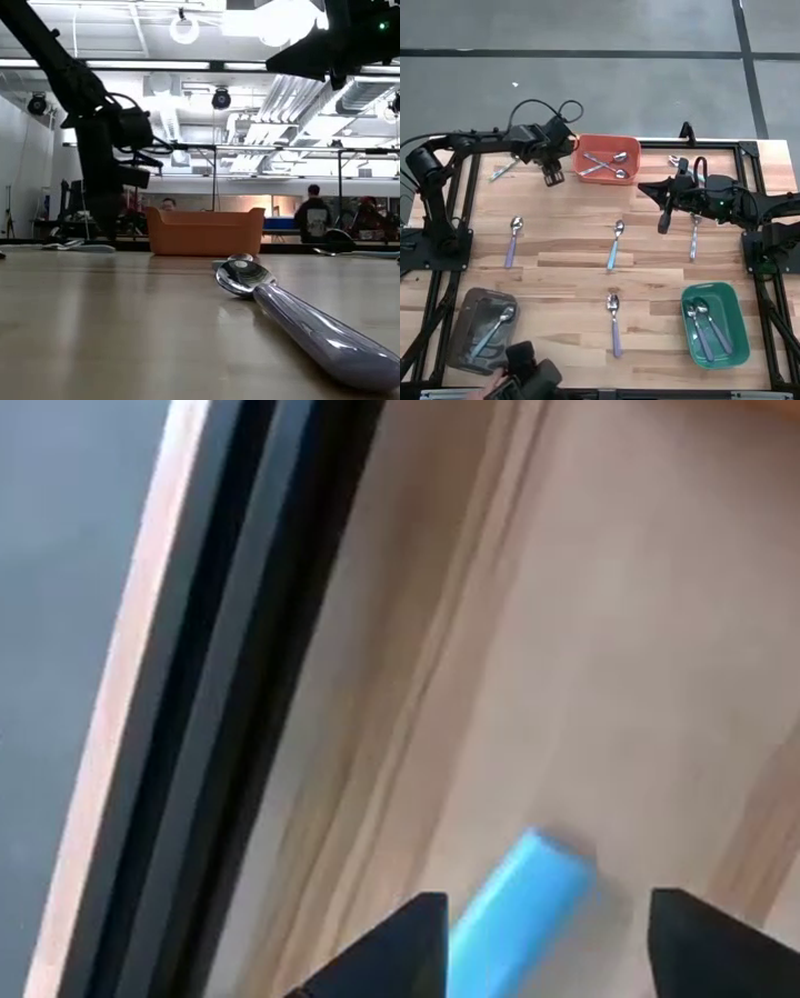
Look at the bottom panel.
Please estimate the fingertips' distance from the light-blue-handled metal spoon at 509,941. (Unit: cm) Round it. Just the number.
2

